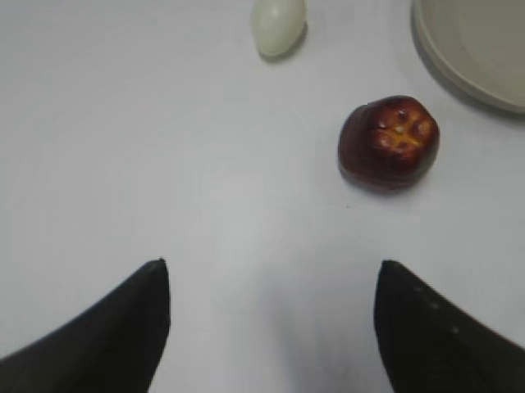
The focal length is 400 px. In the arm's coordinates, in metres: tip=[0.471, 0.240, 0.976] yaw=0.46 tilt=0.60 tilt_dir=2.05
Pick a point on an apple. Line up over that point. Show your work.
Apple: pixel (390, 143)
Going straight down, the gripper lands at: (270, 287)
Error right in the image ≈ 0.078 m
Error up in the image ≈ 0.094 m
Image right, in the arm's axes = (cos(yaw), sin(yaw)) = (cos(0.46), sin(0.46)) = (0.896, 0.444)
Image up, in the arm's axes = (-sin(yaw), cos(yaw)) = (-0.444, 0.896)
Move = error right × image right + error up × image up = 0.078 × (0.896, 0.444) + 0.094 × (-0.444, 0.896) = (0.028, 0.119) m
Goal = tip + move = (0.471, 0.240) + (0.028, 0.119) = (0.499, 0.359) m
Distance to move = √(0.028² + 0.119²) = 0.122 m
Lined up already (within 0.02 m)? 0.122 ≥ 0.02, so no
